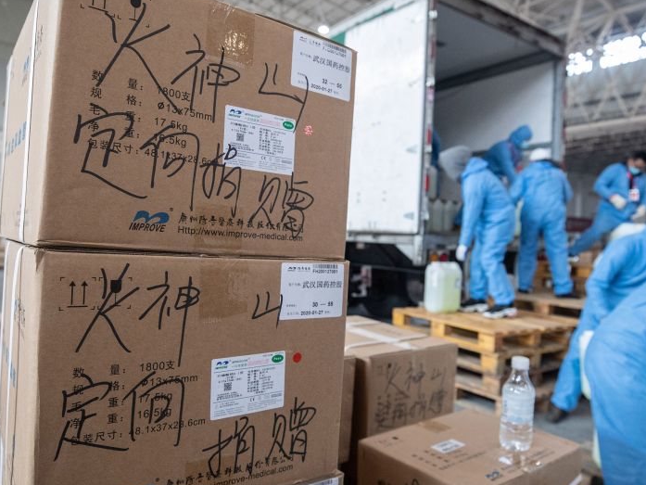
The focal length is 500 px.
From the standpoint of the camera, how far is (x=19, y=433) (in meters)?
0.97

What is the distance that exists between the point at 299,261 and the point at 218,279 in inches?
8.2

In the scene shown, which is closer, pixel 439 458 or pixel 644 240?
pixel 439 458

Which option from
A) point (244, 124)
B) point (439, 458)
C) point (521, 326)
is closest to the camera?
point (244, 124)

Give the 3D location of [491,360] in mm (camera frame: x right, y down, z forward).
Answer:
(1243, 866, 3557)

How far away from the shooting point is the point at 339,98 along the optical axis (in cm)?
125

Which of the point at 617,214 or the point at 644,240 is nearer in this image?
the point at 644,240

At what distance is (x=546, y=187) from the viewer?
193 inches

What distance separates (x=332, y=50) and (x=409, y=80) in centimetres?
306

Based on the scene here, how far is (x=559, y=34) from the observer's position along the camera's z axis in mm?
11974

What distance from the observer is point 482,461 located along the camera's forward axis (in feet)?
4.62

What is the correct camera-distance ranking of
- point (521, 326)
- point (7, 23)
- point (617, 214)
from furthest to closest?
point (7, 23) > point (617, 214) > point (521, 326)

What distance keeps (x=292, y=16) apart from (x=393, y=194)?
10843 millimetres

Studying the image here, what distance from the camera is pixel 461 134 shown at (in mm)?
6212

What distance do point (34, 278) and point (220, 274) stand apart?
0.32m

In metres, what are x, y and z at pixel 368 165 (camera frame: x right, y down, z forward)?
(0.42, -0.69, 4.56)

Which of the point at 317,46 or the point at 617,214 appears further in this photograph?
the point at 617,214

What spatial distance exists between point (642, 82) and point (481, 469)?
1485cm

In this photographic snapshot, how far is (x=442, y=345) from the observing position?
2018 mm

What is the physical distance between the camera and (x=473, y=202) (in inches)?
175

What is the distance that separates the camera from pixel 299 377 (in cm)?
117

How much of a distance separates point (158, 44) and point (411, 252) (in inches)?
129

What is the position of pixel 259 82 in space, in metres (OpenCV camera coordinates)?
(-0.13, -0.34, 1.11)
